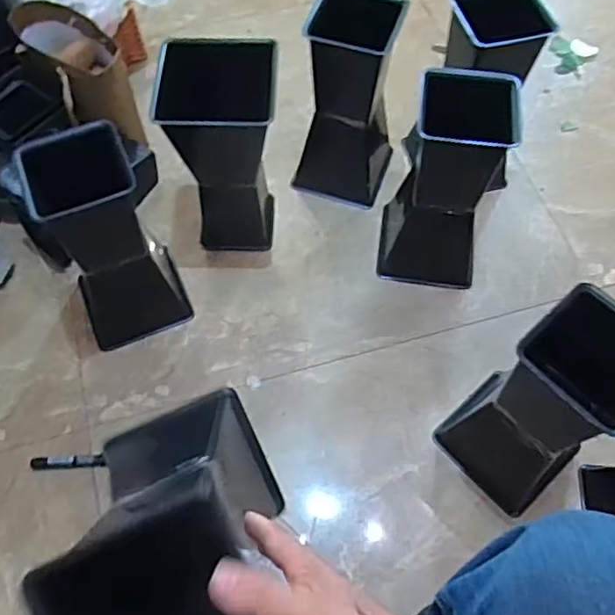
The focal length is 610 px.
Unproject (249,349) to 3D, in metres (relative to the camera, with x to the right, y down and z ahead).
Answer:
(-0.085, 0.062, 0.898)

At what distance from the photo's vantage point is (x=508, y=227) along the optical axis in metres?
1.002

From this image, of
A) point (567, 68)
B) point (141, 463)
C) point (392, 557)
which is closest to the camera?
point (141, 463)

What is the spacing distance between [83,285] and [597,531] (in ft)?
2.570

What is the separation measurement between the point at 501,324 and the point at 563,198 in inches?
10.86

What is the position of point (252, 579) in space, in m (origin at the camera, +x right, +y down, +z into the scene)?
(-0.029, 0.144, 0.321)

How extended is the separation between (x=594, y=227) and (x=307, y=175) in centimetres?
48.3

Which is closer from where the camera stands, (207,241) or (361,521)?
(361,521)

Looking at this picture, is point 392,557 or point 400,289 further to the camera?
point 400,289

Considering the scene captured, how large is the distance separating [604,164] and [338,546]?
31.18 inches

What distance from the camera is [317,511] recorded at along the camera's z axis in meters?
0.792

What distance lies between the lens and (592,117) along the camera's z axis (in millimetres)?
1118

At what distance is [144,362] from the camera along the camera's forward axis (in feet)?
2.919

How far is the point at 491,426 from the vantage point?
0.790m

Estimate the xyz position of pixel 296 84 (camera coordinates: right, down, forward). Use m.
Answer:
(-0.022, -0.439, 1.202)

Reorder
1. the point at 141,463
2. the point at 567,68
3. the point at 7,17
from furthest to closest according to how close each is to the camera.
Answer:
the point at 567,68 → the point at 7,17 → the point at 141,463

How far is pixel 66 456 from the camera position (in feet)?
2.656

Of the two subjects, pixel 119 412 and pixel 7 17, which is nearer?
pixel 119 412

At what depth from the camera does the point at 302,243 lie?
987 mm

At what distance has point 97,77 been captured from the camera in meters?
0.929

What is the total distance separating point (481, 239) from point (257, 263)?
365mm

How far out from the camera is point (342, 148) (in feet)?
3.182

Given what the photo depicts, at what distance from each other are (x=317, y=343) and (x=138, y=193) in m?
0.394
